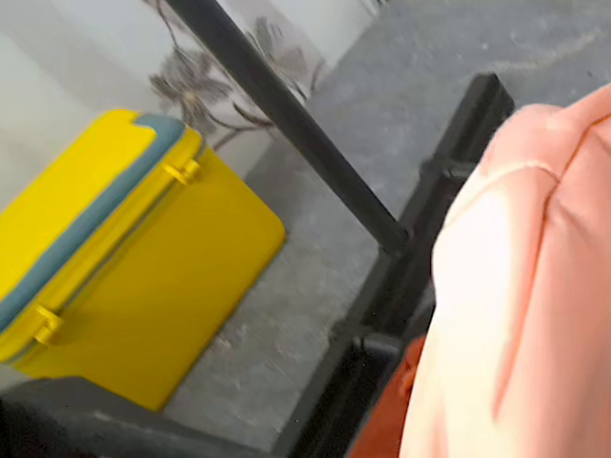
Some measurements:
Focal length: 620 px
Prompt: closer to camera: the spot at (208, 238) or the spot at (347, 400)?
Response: spot at (347, 400)

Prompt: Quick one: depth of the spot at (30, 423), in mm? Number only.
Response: 200

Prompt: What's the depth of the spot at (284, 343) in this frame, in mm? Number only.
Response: 595

